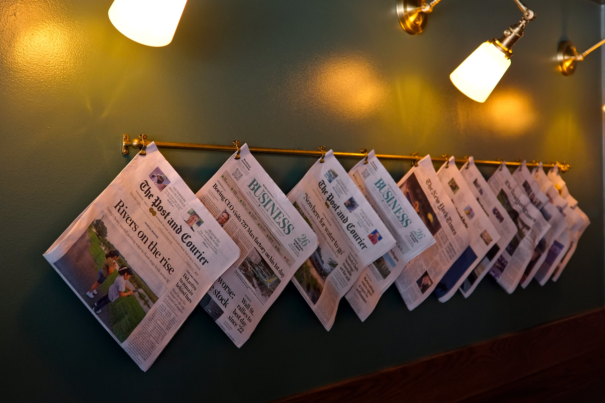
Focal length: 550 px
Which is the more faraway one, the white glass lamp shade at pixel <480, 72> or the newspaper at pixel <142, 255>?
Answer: the white glass lamp shade
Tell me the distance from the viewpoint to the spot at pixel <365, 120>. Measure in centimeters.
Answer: around 122.9 centimeters
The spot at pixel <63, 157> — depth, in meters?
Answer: around 0.888 meters
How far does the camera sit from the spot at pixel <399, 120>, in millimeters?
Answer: around 1291 millimeters
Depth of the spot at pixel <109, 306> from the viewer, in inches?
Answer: around 35.2 inches
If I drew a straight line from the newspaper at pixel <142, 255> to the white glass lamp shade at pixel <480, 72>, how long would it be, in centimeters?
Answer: around 81.1 centimeters
